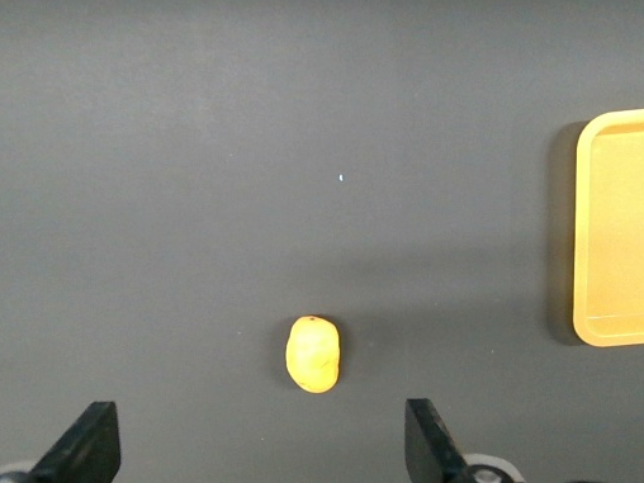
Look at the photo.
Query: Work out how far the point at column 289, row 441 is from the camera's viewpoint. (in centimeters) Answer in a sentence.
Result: Looking through the camera, the point at column 289, row 441 is about 60.8 cm away.
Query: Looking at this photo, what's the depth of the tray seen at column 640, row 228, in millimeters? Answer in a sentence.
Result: From the viewpoint of this photo, the tray seen at column 640, row 228 is 574 mm away.
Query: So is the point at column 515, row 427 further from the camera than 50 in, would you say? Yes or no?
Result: No
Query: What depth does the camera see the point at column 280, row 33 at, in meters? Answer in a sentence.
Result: The distance between the lens and the point at column 280, row 33 is 0.523 m.
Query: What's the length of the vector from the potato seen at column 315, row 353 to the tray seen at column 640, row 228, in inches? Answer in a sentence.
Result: The actual distance between the potato seen at column 315, row 353 and the tray seen at column 640, row 228 is close to 15.6 in.
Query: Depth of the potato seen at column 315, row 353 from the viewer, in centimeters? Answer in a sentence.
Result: In this image, the depth of the potato seen at column 315, row 353 is roughly 54.0 cm.
